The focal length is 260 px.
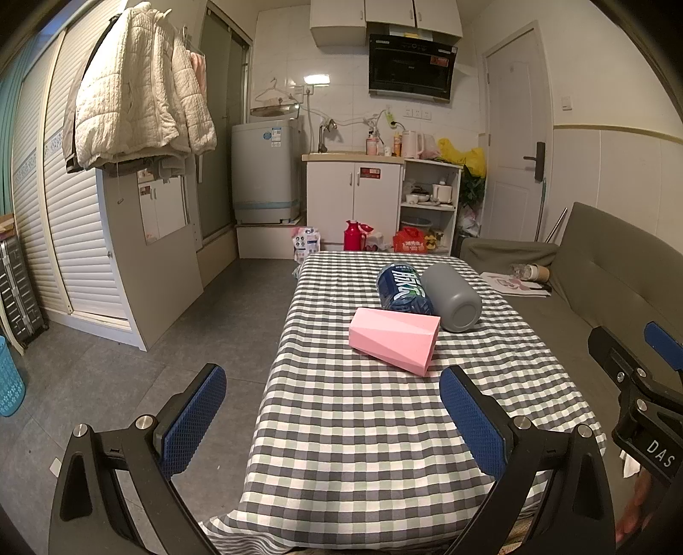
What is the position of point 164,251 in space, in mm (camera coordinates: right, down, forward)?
(-839, -205, 1113)

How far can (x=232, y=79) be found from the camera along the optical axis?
1.503 m

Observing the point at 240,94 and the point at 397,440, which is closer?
the point at 397,440

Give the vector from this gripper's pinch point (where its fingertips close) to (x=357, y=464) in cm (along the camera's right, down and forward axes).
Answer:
(2.2, 10.8, 5.4)

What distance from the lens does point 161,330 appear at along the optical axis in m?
1.108

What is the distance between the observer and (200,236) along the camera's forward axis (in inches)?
60.01

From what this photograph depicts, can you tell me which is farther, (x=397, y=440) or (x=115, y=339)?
(x=115, y=339)

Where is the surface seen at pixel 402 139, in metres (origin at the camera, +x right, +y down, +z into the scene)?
(0.561, -1.221, 1.794)

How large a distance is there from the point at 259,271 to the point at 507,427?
1.858 m

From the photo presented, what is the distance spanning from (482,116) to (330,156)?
1510 mm

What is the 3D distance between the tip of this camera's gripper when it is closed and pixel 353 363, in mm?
175

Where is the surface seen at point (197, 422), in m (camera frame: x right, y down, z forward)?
(-0.048, 0.047, 0.077)

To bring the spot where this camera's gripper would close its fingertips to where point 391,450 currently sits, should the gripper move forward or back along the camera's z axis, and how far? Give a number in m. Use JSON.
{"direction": "forward", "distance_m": 0.065}

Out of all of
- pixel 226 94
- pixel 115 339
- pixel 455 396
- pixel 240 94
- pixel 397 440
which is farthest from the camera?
pixel 240 94

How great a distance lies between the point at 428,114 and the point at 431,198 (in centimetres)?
80.9

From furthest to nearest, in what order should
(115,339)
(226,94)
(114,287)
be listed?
1. (226,94)
2. (115,339)
3. (114,287)

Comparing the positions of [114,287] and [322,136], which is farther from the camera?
[322,136]

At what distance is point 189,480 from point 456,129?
9.329 feet

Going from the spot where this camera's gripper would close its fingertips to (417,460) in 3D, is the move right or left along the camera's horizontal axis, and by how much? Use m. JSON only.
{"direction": "right", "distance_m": 0.074}

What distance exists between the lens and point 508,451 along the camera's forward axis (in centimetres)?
5.4

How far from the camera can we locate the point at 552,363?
0.264m

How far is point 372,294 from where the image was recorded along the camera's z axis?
0.448m

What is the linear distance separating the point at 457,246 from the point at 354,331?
7.018ft

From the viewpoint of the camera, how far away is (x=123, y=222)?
792 millimetres

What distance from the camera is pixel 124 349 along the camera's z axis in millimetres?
974

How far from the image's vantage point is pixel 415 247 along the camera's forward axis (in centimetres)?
181.9

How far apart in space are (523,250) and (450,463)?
47.65 inches
